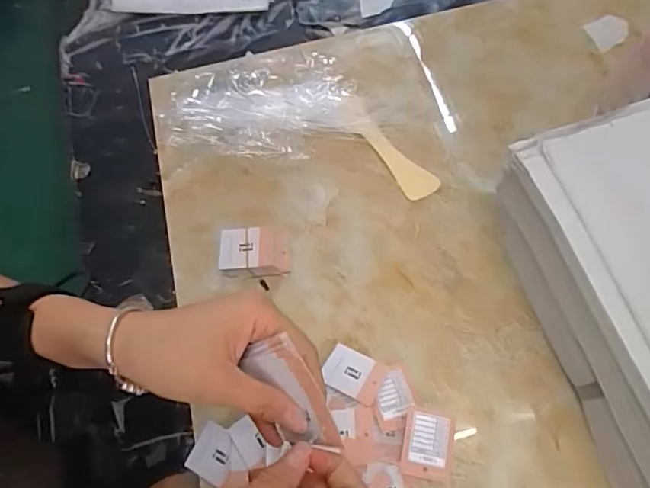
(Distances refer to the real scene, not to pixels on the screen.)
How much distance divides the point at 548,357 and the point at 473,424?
8.5 centimetres

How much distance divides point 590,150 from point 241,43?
416mm

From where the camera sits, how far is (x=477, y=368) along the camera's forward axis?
413mm

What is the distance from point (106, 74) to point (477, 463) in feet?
1.871

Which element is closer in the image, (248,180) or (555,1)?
(248,180)

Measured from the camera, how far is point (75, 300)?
0.304 metres

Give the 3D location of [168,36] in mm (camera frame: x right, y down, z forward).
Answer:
(-193, -256, 613)

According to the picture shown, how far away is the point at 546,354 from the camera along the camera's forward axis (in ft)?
1.357

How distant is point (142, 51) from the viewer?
2.002 feet

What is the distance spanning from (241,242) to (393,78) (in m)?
0.249

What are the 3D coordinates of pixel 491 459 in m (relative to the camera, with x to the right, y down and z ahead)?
(0.128, 0.165, 0.381)

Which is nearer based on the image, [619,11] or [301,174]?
[301,174]

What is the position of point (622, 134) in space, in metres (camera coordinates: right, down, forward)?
(0.222, -0.082, 0.372)

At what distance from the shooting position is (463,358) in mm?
417

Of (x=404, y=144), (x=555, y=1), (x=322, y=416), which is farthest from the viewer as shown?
(x=555, y=1)

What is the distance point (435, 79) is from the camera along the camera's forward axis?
53.9cm

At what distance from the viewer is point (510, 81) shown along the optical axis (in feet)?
1.749

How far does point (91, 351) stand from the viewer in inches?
11.06

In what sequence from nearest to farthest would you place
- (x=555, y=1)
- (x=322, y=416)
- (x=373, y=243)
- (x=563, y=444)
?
(x=322, y=416)
(x=563, y=444)
(x=373, y=243)
(x=555, y=1)

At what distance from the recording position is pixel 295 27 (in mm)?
611

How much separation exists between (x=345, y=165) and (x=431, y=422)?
0.254m
